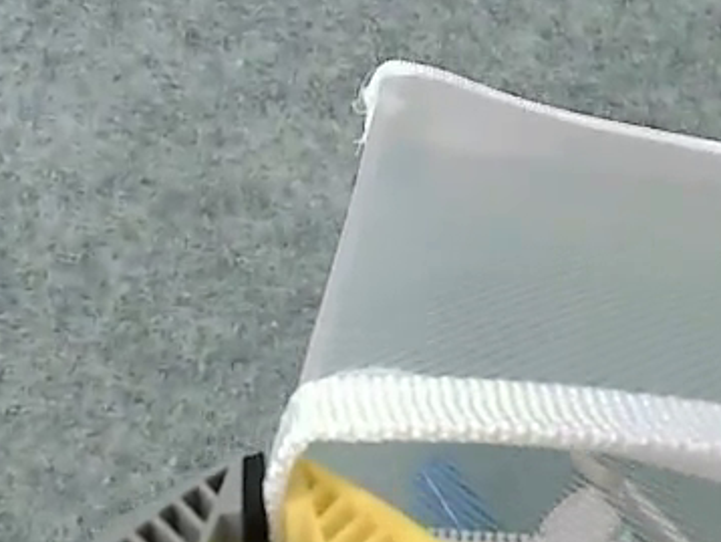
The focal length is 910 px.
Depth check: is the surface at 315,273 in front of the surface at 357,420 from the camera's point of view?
nope
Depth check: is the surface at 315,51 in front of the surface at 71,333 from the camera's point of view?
nope
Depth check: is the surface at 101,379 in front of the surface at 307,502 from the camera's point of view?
nope
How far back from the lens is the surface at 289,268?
0.275 m
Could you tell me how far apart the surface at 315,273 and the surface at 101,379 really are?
0.070 m
